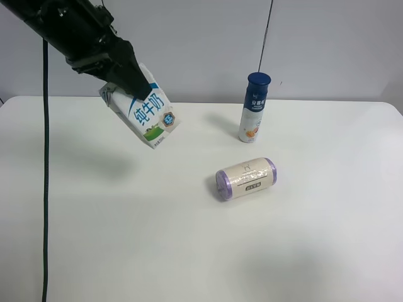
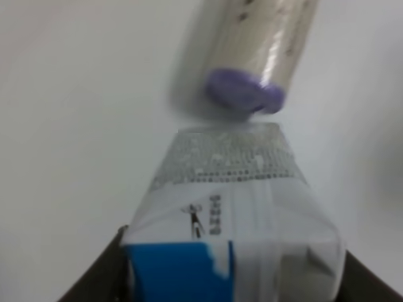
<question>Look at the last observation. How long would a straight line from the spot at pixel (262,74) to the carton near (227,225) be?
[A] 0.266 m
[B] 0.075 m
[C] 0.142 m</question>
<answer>A</answer>
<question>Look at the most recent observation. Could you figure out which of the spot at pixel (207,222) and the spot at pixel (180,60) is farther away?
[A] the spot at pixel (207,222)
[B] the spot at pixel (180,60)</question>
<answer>B</answer>
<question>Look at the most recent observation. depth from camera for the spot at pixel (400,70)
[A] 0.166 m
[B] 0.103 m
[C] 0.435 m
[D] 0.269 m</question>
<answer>C</answer>
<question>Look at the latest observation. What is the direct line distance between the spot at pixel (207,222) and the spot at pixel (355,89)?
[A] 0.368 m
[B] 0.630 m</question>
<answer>A</answer>
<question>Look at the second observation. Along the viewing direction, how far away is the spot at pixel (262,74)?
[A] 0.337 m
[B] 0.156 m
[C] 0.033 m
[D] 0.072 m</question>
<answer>A</answer>
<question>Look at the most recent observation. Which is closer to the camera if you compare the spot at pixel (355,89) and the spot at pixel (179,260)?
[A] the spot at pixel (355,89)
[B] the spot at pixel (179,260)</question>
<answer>B</answer>
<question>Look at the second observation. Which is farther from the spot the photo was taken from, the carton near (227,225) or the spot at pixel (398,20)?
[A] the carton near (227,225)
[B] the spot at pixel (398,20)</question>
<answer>B</answer>
